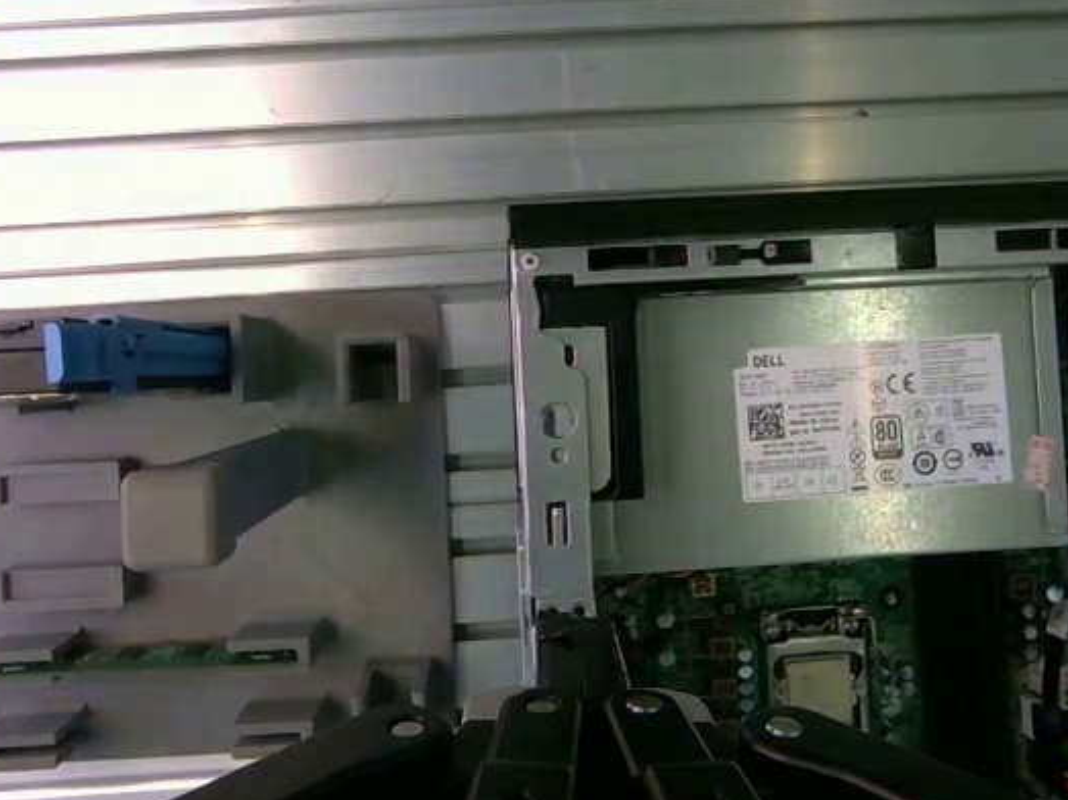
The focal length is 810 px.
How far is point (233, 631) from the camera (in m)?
0.367
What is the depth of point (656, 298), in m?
0.223
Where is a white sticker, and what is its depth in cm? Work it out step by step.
Location: (866, 417)
Endpoints: (737, 427), (1006, 408)
Apparent span = sqrt((1006 - 737)^2 + (427 - 408)^2) = 270 px
Actual span: about 7.7 cm
Distance from the camera = focal length * actual span / apparent span = 810 * 7.7 / 270 = 23.1 cm
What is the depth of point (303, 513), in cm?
37.1
